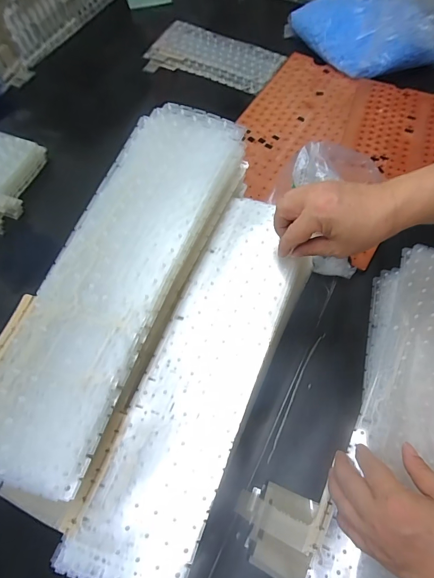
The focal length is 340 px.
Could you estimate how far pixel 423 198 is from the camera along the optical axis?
31.5 centimetres

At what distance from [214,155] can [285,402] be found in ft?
1.073

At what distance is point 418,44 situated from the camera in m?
0.685

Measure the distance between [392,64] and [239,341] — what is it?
2.273 ft

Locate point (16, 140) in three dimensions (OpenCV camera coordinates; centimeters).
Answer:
(-33.4, -24.2, 69.5)

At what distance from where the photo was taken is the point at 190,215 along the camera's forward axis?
394mm

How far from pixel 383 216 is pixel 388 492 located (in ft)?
0.824

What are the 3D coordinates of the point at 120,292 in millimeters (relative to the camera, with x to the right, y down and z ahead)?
(-88, 10, 350)

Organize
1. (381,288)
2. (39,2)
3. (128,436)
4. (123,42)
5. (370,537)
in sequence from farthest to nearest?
(123,42)
(39,2)
(381,288)
(128,436)
(370,537)

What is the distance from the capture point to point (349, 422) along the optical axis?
1.352ft

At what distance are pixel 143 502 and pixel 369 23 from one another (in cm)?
89.2

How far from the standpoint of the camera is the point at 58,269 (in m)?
0.374

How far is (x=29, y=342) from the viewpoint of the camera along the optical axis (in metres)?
0.333

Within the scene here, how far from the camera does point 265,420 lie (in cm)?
44.6

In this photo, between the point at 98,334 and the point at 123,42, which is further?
the point at 123,42

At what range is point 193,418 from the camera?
32.8 cm

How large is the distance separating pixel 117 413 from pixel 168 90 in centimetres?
69.2

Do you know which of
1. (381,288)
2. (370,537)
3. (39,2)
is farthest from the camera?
(39,2)

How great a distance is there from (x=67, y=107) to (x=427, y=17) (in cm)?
72.2

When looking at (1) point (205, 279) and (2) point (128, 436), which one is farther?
(1) point (205, 279)

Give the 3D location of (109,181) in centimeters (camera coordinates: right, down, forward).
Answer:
(-11.5, -11.3, 43.4)

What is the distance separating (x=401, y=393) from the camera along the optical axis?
1.130ft

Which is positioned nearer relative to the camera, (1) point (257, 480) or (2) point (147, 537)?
(2) point (147, 537)
